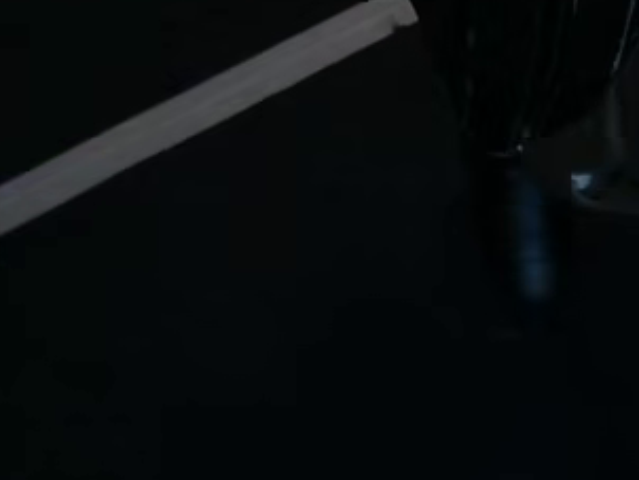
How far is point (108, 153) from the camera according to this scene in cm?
56.0

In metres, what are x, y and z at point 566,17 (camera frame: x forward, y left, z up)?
(0.078, -0.023, 0.021)

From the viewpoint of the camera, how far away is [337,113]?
0.54 m

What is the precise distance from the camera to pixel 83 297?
0.52 m

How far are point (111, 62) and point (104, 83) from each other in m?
0.01

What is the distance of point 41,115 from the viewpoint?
0.57 meters

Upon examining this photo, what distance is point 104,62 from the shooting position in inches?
22.50

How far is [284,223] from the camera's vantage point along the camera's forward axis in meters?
0.53

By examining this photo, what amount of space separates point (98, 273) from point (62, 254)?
0.080 feet

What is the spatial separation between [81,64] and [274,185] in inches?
6.05

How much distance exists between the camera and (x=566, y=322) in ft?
1.72

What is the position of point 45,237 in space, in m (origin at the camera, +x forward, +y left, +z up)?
(0.531, 0.162, 0.001)

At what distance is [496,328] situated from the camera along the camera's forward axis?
1.716 feet

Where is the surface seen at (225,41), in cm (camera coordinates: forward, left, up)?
(56.9, 6.0, 13.0)

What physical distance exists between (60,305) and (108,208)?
0.210 feet

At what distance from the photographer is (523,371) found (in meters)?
0.52

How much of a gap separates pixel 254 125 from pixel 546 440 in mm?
271
